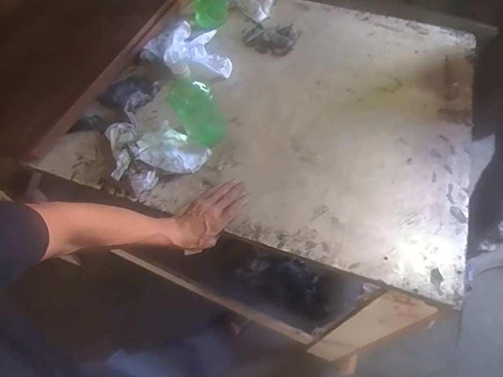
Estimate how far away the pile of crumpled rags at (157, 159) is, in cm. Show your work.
Edge pixels: (112, 153), (211, 153)
True size ~ 21.1 cm
Apparent size = 211 - 112 = 99 px
Focal length ~ 350 px
Depth = focal length * true size / apparent size = 350 * 21.1 / 99 = 74.6 cm
